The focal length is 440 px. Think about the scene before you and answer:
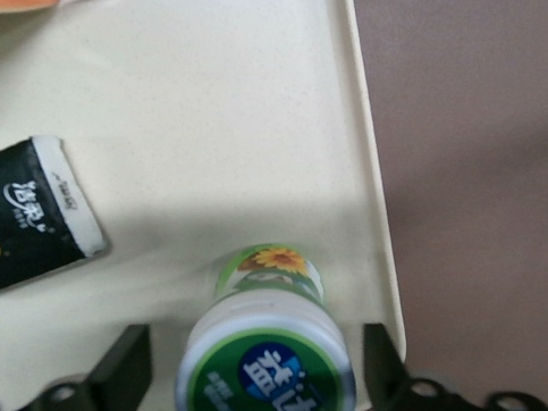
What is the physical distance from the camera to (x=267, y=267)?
0.563 ft

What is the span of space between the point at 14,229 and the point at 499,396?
177 millimetres

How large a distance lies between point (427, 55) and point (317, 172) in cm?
7.2

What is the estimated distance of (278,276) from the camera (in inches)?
6.29

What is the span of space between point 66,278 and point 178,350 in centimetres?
6.3

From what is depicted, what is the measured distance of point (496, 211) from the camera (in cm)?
20.4

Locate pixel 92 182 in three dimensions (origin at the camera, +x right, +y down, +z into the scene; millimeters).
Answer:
(-83, -11, 202)

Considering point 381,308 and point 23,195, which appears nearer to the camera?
point 23,195

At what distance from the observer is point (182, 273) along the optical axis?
0.21 metres

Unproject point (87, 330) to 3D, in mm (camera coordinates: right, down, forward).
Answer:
(-89, 60, 214)

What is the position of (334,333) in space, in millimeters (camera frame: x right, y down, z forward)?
(18, 38, 133)

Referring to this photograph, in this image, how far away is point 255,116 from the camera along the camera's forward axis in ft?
0.64

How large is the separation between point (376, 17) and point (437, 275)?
0.405ft

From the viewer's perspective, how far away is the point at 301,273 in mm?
176

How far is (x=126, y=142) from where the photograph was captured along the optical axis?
198 millimetres

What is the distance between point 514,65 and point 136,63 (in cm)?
17.0

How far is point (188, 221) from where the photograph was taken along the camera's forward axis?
0.670ft

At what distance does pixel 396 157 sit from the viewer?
200 mm

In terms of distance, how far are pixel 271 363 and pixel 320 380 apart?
1.5 cm

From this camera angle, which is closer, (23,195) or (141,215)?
(23,195)
